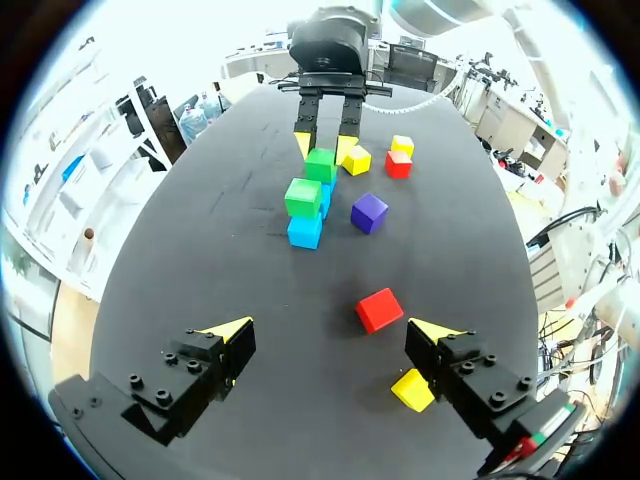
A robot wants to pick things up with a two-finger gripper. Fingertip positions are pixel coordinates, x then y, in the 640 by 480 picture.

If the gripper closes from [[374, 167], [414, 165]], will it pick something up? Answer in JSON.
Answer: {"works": true}

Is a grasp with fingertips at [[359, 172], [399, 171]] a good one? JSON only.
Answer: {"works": false, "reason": "finger_hits_object"}

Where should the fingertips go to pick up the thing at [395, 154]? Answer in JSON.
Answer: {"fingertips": [[378, 170], [413, 168]]}

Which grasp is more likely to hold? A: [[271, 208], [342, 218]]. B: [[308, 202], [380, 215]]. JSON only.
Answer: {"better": "A", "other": "finger_hits_object"}

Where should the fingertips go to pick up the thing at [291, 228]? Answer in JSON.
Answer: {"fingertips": [[280, 212], [329, 218]]}

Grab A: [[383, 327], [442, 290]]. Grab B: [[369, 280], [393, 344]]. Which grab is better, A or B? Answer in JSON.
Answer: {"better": "B", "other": "finger_hits_object"}

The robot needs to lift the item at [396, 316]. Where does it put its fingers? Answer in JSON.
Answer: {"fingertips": [[352, 326], [399, 301]]}

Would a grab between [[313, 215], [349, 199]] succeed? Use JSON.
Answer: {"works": false, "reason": "misses"}

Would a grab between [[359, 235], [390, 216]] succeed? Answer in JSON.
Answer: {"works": true}

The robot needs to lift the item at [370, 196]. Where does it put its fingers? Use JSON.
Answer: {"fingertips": [[354, 231], [387, 213]]}

